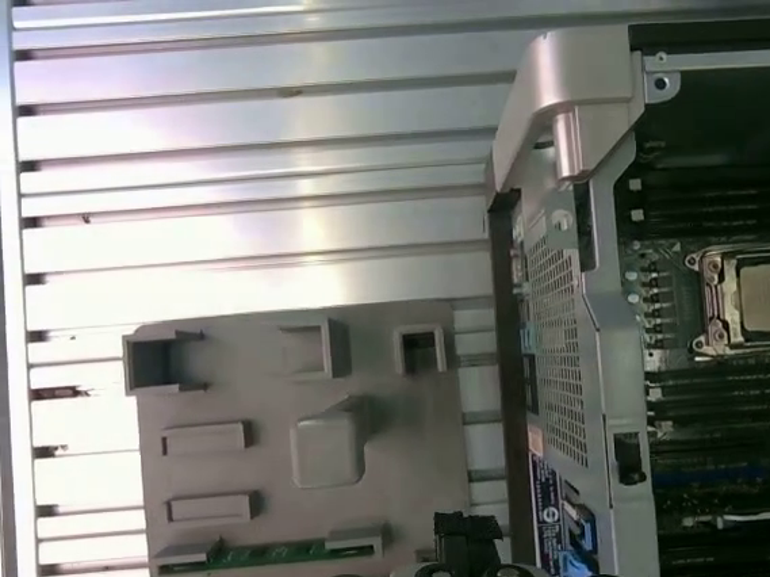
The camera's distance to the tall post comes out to 223 mm.
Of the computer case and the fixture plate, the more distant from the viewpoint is the fixture plate.
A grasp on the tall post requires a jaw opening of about 29 mm.
